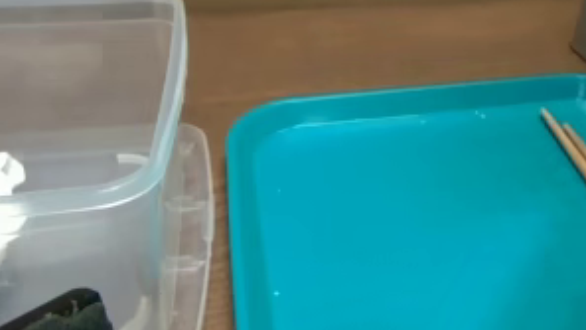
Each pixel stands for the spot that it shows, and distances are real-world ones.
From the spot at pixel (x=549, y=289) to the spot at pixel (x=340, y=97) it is 19.6 centimetres.
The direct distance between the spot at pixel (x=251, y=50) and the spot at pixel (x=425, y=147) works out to 19.6 centimetres.
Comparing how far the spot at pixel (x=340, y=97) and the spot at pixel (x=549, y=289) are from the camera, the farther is the spot at pixel (x=340, y=97).
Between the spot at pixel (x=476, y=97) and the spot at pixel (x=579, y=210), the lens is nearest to the spot at pixel (x=579, y=210).
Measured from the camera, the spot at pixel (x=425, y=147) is 41.8 centimetres away.
